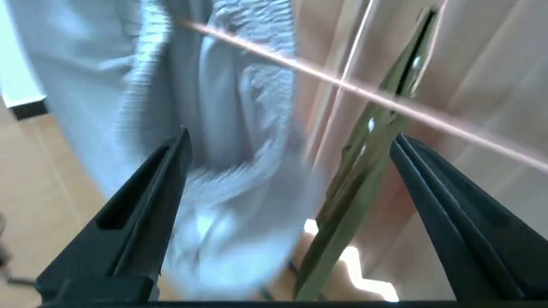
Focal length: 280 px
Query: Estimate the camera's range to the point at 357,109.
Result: around 75.9 cm
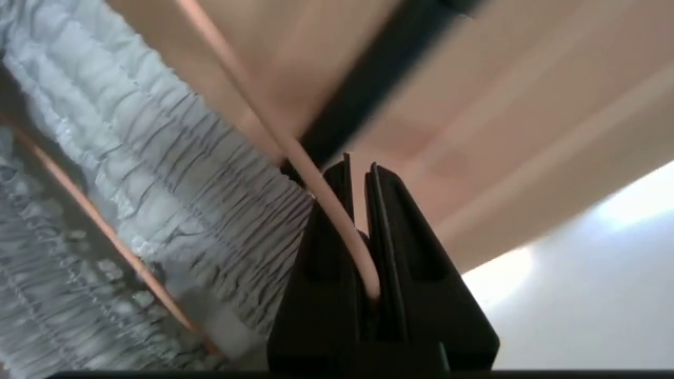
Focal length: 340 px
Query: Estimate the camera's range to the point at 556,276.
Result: around 69.1 cm
